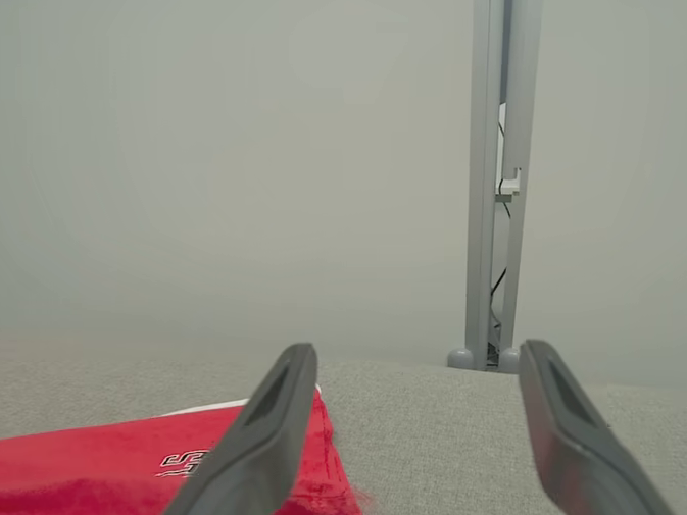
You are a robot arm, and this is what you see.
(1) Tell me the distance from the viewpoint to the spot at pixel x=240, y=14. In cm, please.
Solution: roughly 68.0 centimetres
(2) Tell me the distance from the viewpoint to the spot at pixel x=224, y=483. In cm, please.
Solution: roughly 7.2 centimetres
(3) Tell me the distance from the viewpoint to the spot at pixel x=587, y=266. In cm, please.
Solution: roughly 62.8 centimetres
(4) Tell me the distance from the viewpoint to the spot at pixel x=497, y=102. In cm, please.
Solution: roughly 61.8 centimetres
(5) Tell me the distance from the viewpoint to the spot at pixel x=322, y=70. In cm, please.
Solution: roughly 66.8 centimetres
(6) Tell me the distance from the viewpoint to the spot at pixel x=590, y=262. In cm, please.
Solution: roughly 62.6 centimetres
